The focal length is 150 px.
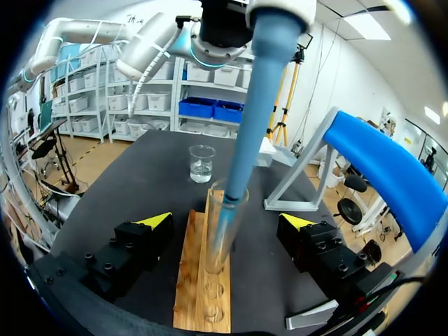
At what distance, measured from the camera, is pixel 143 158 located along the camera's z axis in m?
0.431

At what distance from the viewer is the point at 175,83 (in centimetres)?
148.4

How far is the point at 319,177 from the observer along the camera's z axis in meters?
2.007

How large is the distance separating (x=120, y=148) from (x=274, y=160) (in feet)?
7.076

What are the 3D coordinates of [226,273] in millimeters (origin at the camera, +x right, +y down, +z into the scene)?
(-1, 124, 132)

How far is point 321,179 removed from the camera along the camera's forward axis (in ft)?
1.013

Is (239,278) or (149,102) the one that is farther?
(149,102)

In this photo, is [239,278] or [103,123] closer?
[239,278]

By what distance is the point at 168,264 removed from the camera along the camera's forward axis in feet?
0.628

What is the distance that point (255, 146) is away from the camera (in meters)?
0.062

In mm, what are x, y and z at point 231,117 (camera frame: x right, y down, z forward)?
(57, -531, 1638)

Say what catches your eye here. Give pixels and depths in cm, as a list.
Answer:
- test tube (219, 234): 8.5 cm

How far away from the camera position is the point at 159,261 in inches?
7.56

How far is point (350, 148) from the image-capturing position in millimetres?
167

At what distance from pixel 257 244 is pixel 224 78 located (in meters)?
1.588

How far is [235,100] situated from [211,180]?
199.9 centimetres

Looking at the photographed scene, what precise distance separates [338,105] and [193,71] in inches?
100.69

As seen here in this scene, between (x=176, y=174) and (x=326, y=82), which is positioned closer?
(x=176, y=174)
